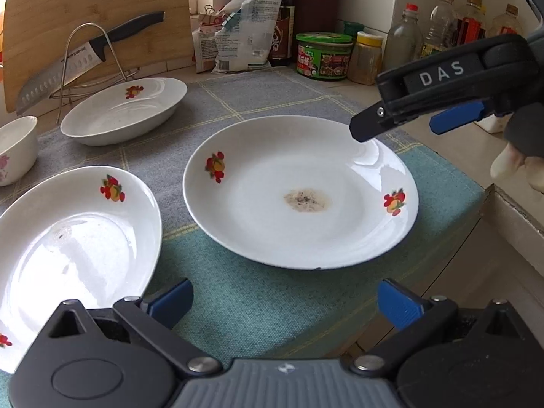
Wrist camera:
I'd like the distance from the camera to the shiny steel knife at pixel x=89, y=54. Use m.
0.315 metres

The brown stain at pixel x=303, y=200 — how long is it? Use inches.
1.4 inches

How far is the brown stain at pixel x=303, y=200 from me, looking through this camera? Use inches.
9.0 inches

